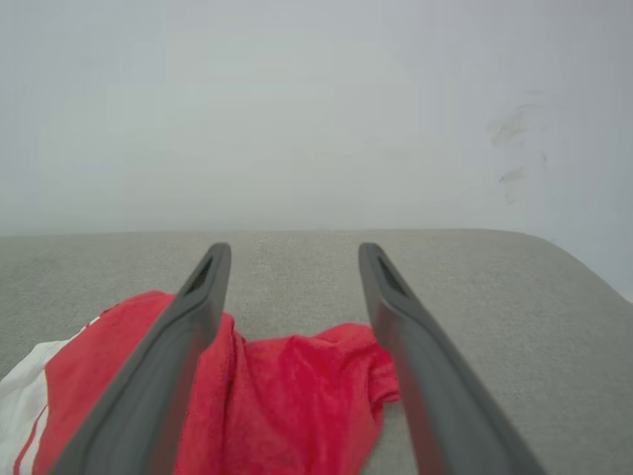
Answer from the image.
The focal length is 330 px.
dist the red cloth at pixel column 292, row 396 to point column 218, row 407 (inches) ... 2.1
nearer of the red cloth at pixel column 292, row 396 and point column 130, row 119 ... red cloth at pixel column 292, row 396
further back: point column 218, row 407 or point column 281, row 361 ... point column 281, row 361
